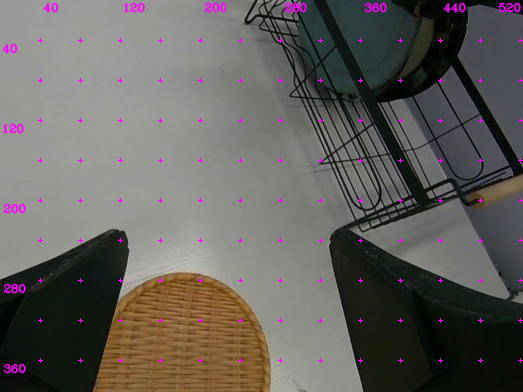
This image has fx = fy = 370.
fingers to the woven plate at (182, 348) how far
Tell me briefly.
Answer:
0.24 metres.
